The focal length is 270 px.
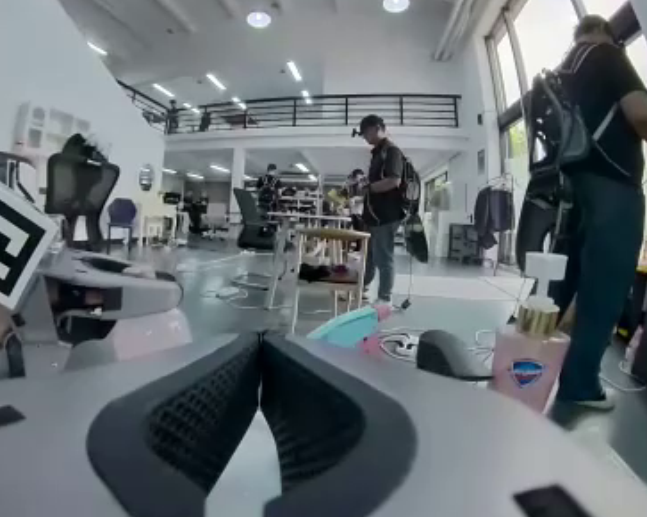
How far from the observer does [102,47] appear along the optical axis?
4.22 m

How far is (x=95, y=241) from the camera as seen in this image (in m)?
1.38

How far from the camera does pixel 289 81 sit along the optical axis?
225.83 inches

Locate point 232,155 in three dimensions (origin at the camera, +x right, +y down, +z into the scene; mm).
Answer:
(-2170, -2452, 5902)

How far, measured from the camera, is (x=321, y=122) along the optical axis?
582.4 cm

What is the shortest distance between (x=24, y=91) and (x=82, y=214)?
90.69 inches

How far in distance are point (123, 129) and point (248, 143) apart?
118.21 inches

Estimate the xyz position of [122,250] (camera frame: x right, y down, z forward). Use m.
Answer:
(-2.944, 0.009, 3.319)

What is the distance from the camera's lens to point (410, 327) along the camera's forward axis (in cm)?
204.3

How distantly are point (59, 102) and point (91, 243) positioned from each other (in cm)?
253.6

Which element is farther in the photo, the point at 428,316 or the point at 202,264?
the point at 202,264

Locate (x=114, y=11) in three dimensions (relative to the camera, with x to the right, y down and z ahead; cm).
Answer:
(-479.1, -572.3, 338.4)

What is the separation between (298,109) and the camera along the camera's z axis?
5.75 m

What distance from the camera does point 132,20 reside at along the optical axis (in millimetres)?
3872

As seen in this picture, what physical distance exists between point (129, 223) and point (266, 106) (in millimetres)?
4372

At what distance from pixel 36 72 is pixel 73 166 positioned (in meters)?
2.40

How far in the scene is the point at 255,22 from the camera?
12.987 feet

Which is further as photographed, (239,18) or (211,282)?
(239,18)

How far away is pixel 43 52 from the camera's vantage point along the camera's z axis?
1.46 m

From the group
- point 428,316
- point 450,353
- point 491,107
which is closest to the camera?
point 450,353

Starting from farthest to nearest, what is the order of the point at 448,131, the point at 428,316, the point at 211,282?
the point at 448,131
the point at 211,282
the point at 428,316

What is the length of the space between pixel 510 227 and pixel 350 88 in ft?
14.72

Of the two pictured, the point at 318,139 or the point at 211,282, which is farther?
the point at 318,139
